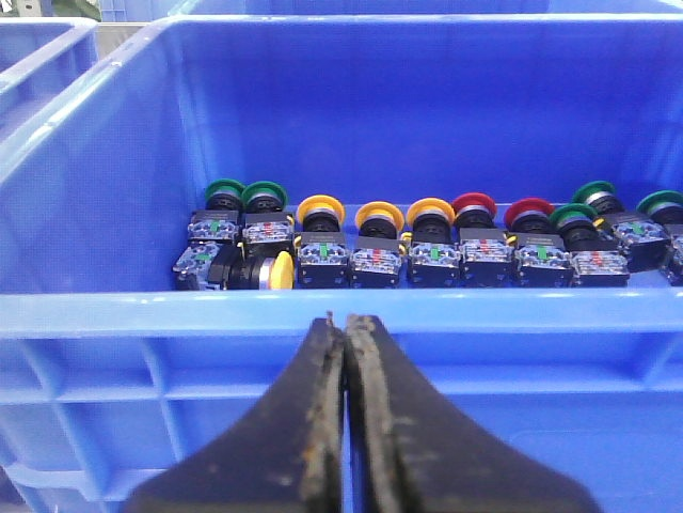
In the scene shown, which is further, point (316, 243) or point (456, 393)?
point (316, 243)

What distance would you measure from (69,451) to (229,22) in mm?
304

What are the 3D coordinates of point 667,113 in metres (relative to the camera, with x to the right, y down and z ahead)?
(0.257, -0.096, 0.420)

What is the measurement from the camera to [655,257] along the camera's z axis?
38.6 cm

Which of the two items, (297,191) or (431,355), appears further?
(297,191)

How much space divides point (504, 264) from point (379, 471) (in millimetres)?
323

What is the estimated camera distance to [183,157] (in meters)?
0.40

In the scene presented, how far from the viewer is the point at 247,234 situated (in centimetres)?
38.5

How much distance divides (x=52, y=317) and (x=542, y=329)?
12.7 centimetres

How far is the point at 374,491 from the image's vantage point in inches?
2.64

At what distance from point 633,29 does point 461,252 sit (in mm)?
205

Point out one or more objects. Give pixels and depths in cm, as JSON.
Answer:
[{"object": "box", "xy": [448, 367], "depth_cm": 15.5}]

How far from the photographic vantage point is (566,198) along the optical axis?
0.46 metres

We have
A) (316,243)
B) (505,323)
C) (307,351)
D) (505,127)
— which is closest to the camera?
(307,351)

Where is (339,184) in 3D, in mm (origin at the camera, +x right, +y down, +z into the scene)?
(-2, -44, 452)

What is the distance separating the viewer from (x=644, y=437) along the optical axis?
0.17m

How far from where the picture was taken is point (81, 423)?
6.37 inches

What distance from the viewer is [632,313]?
13.9 centimetres
